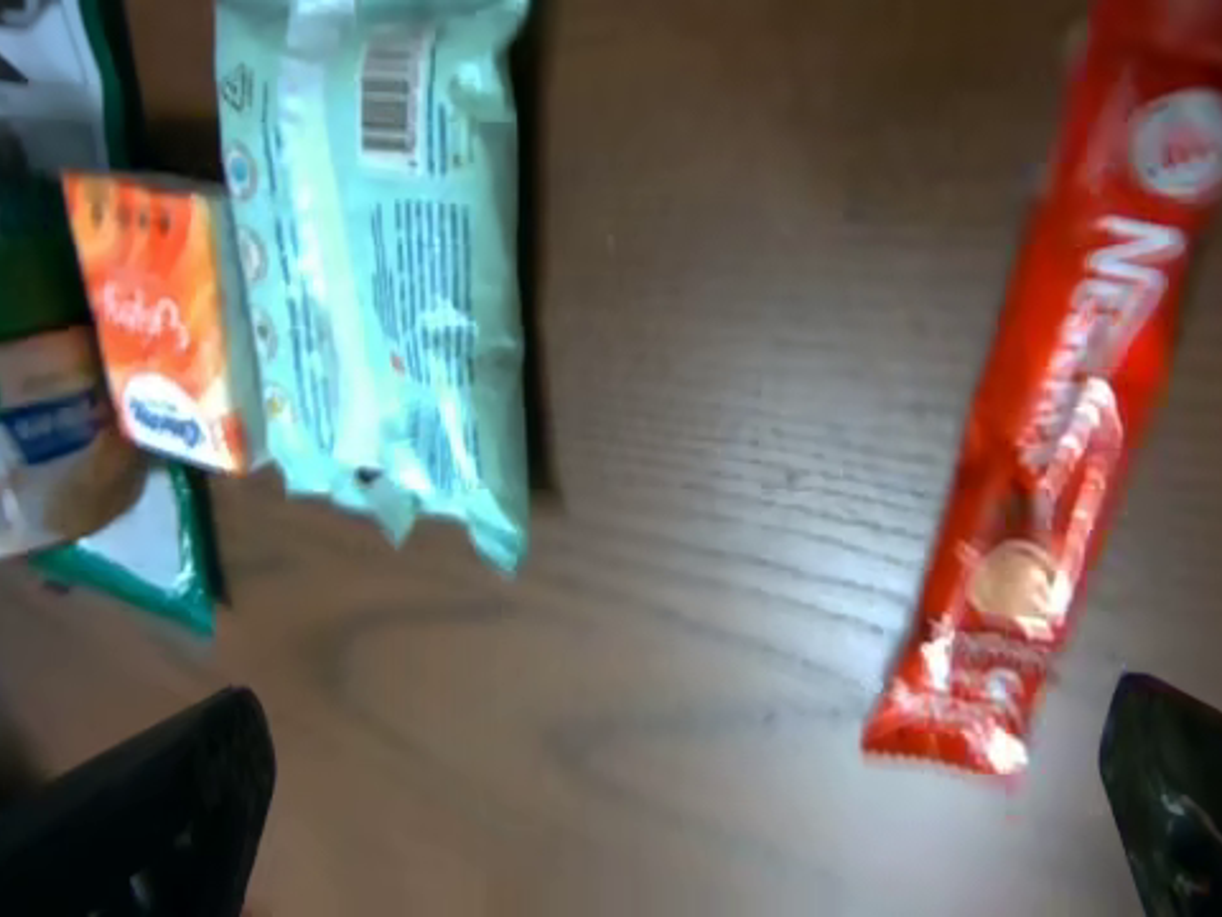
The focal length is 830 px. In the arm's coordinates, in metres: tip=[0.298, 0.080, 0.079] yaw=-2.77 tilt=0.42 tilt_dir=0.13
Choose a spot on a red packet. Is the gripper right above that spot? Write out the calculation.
Red packet: pixel (1197, 67)
Spot straight below the gripper: (851, 485)
Offset right in the picture ≈ 0.048 m
Offset up in the picture ≈ 0.078 m
Picture right, in the arm's axes = (cos(yaw), sin(yaw)) = (cos(-2.77), sin(-2.77)) = (-0.932, -0.363)
Picture up, in the arm's axes = (-sin(yaw), cos(yaw)) = (0.363, -0.932)
Move = offset right × picture right + offset up × picture up = 0.048 × (-0.932, -0.363) + 0.078 × (0.363, -0.932) = (-0.016, -0.090) m
Goal = tip + move = (0.298, 0.080) + (-0.016, -0.090) = (0.282, -0.010) m
Length of the move = √((-0.016)² + (-0.090)²) = 0.091 m
Lined up (within 0.02 m)? 0.091 ≥ 0.02, so no
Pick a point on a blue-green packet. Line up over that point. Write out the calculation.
Blue-green packet: pixel (365, 85)
Spot straight below the gripper: (851, 485)
Offset right in the picture ≈ -0.100 m
Offset up in the picture ≈ 0.081 m
Picture right, in the arm's axes = (cos(yaw), sin(yaw)) = (cos(-2.77), sin(-2.77)) = (-0.932, -0.363)
Picture up, in the arm's axes = (-sin(yaw), cos(yaw)) = (0.363, -0.932)
Move = offset right × picture right + offset up × picture up = -0.100 × (-0.932, -0.363) + 0.081 × (0.363, -0.932) = (0.123, -0.039) m
Goal = tip + move = (0.298, 0.080) + (0.123, -0.039) = (0.421, 0.041) m
Length of the move = √(0.123² + (-0.039)²) = 0.129 m
Already lined up (within 0.02 m)? 0.129 ≥ 0.02, so no
